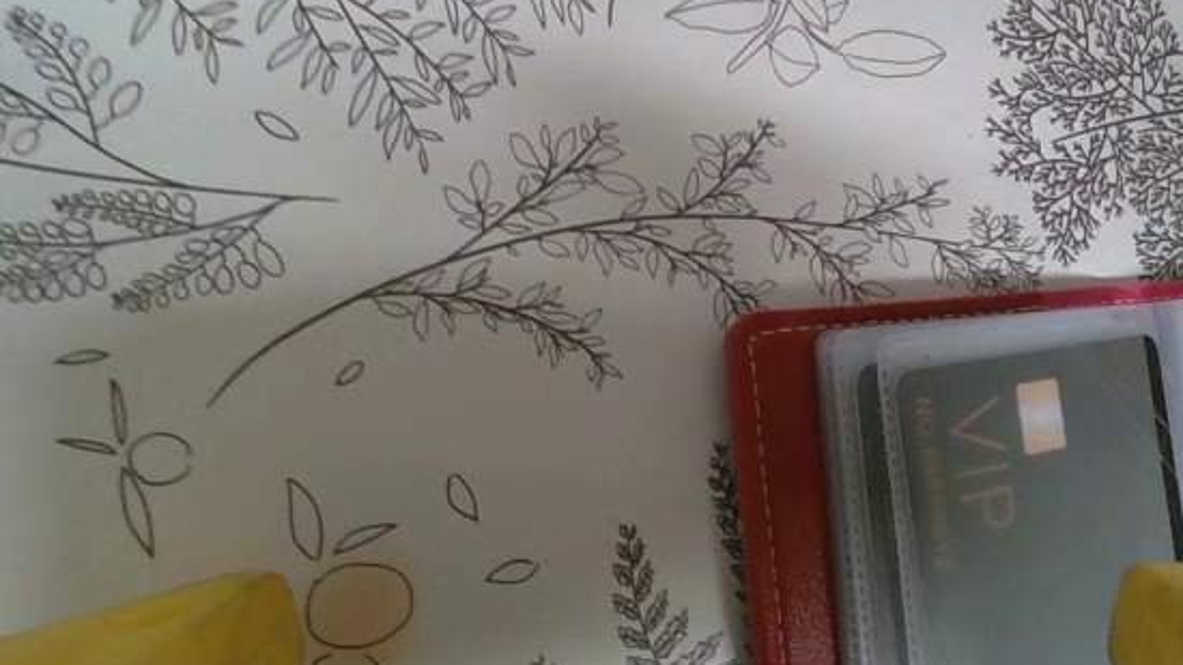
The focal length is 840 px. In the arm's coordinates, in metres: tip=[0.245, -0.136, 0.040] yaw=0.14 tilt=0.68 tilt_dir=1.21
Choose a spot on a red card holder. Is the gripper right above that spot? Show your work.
Red card holder: at (771, 371)
Going straight down, the gripper lands at: (641, 564)
Gap right in the picture ≈ 0.018 m
Gap up in the picture ≈ 0.027 m
Picture right, in the arm's axes = (cos(yaw), sin(yaw)) = (cos(0.14), sin(0.14)) = (0.990, 0.140)
Picture up, in the arm's axes = (-sin(yaw), cos(yaw)) = (-0.140, 0.990)
Move = gap right · picture right + gap up · picture up = 0.018 · (0.990, 0.140) + 0.027 · (-0.140, 0.990) = (0.014, 0.029) m
Goal = tip + move = (0.245, -0.136) + (0.014, 0.029) = (0.259, -0.107) m
Distance to move = √(0.014² + 0.029²) = 0.032 m
Lined up (within 0.02 m)? 0.032 ≥ 0.02, so no
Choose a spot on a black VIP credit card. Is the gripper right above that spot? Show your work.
Black VIP credit card: at (1029, 459)
Going straight down, the gripper lands at: (641, 564)
Gap right in the picture ≈ 0.063 m
Gap up in the picture ≈ 0.012 m
Picture right, in the arm's axes = (cos(yaw), sin(yaw)) = (cos(0.14), sin(0.14)) = (0.990, 0.140)
Picture up, in the arm's axes = (-sin(yaw), cos(yaw)) = (-0.140, 0.990)
Move = gap right · picture right + gap up · picture up = 0.063 · (0.990, 0.140) + 0.012 · (-0.140, 0.990) = (0.061, 0.021) m
Goal = tip + move = (0.245, -0.136) + (0.061, 0.021) = (0.306, -0.115) m
Distance to move = √(0.061² + 0.021²) = 0.065 m
Lined up (within 0.02 m)? 0.065 ≥ 0.02, so no
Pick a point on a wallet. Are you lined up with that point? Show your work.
Wallet: at (958, 463)
Going straight down, the gripper lands at: (641, 564)
Gap right in the picture ≈ 0.049 m
Gap up in the picture ≈ 0.012 m
Picture right, in the arm's axes = (cos(yaw), sin(yaw)) = (cos(0.14), sin(0.14)) = (0.990, 0.140)
Picture up, in the arm's axes = (-sin(yaw), cos(yaw)) = (-0.140, 0.990)
Move = gap right · picture right + gap up · picture up = 0.049 · (0.990, 0.140) + 0.012 · (-0.140, 0.990) = (0.047, 0.019) m
Goal = tip + move = (0.245, -0.136) + (0.047, 0.019) = (0.292, -0.117) m
Distance to move = √(0.047² + 0.019²) = 0.051 m
Lined up (within 0.02 m)? 0.051 ≥ 0.02, so no
